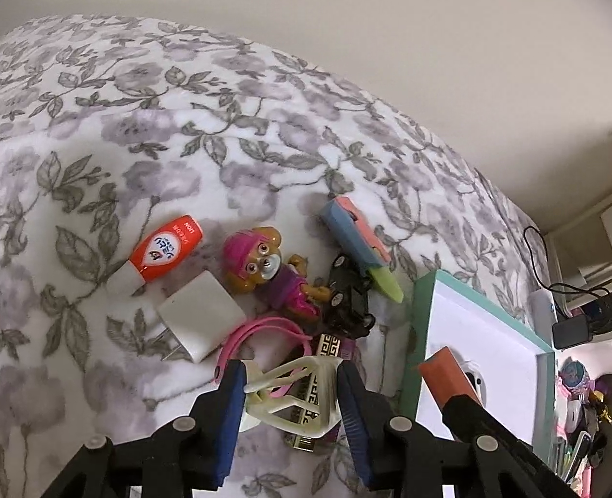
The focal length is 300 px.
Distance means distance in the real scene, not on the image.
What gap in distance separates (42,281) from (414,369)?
29.3 centimetres

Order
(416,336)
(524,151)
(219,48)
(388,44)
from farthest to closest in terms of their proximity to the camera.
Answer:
(524,151)
(388,44)
(219,48)
(416,336)

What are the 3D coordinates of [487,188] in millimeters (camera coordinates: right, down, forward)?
(332, -121, 468)

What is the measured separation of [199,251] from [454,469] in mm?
203

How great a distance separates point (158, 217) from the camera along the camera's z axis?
8.23 inches

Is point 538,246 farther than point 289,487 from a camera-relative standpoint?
Yes

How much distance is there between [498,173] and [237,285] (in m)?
0.579

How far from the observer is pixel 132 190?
21.0 cm

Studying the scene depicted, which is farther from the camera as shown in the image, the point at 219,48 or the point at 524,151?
the point at 524,151

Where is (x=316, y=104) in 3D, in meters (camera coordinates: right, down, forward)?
(0.015, -0.189, 0.357)

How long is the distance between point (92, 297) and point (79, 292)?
0.037 ft

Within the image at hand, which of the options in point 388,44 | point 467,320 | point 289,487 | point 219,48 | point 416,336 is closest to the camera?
point 289,487

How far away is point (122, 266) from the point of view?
16.8 cm

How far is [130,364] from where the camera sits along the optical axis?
155mm

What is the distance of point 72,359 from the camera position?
0.139 metres

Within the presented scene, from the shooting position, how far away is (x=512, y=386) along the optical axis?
0.281m

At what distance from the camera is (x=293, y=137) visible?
0.974 ft

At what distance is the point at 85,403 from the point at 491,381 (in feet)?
1.257

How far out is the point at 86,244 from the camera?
176mm

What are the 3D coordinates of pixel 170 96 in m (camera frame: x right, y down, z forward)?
(-0.144, -0.175, 0.275)

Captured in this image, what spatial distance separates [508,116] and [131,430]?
26.23 inches

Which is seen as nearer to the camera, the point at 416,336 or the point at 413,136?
the point at 416,336

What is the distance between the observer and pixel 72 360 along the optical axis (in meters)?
0.138
